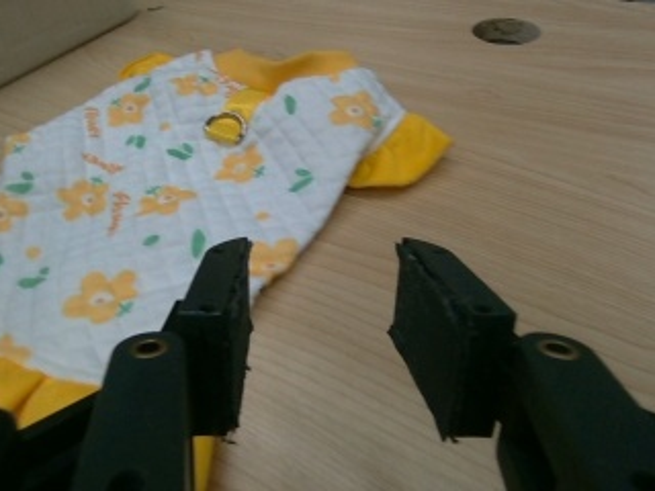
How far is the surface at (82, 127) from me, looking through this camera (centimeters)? It's about 25.2 cm away.
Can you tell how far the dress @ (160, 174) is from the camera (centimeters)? Estimated at 23.1 cm.
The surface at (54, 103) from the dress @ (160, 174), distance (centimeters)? 15.5 cm
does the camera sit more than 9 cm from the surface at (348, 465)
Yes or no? Yes
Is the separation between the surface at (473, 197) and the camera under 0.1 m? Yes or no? No
